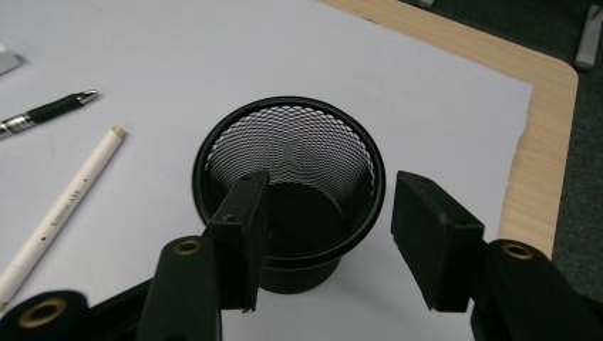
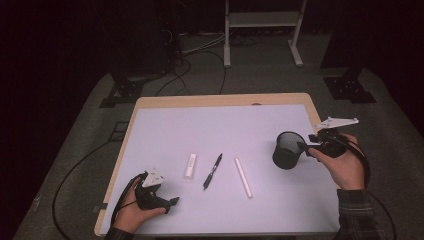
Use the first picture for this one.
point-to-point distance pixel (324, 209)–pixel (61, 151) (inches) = 9
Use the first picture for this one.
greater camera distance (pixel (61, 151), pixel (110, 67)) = pixel (110, 67)
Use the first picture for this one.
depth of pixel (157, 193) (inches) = 9
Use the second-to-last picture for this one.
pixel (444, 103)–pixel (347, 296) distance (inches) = 8
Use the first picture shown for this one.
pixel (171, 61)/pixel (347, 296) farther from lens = pixel (171, 61)
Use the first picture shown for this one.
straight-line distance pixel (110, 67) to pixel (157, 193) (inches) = 6
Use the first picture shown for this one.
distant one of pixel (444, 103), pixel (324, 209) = pixel (444, 103)
